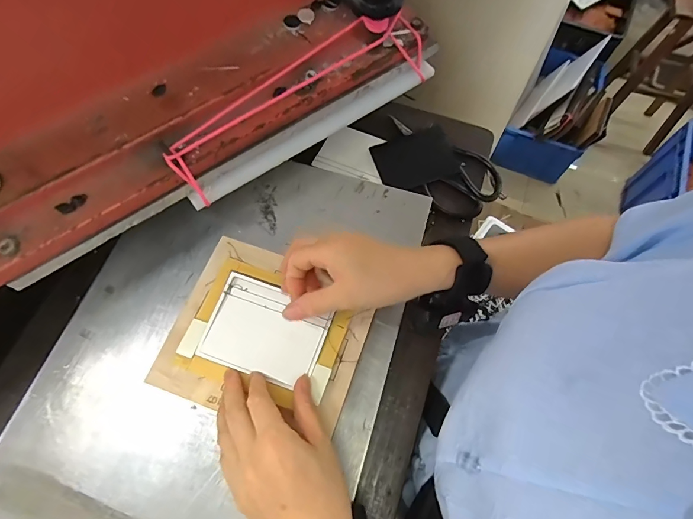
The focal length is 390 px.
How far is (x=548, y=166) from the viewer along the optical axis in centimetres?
163.2

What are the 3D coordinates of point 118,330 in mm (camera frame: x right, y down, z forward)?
(-231, 72, 400)

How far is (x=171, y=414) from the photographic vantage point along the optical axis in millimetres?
366

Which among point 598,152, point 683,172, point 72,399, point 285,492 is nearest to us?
point 285,492

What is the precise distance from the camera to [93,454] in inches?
13.93

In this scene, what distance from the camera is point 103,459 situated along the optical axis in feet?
1.16

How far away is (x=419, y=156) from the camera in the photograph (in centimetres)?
50.0

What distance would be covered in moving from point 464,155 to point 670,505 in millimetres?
420

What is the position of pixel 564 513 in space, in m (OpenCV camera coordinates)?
(0.112, 0.131, 0.194)

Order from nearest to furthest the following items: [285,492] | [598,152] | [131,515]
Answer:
[285,492] → [131,515] → [598,152]

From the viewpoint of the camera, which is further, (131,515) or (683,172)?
(683,172)

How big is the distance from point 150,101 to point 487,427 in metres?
0.39

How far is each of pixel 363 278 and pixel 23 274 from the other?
0.28m

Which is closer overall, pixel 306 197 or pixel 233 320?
pixel 233 320

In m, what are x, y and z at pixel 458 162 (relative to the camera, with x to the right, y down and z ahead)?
(0.147, -0.126, 0.500)

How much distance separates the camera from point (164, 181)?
35.8 cm

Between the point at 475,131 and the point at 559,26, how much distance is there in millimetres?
1567

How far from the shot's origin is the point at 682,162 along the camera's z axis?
4.878 ft

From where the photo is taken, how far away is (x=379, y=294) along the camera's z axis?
1.029 ft

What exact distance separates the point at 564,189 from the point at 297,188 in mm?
1638

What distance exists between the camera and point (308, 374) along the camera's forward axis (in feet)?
1.15

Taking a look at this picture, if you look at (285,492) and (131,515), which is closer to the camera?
(285,492)

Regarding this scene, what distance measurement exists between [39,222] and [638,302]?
443 mm
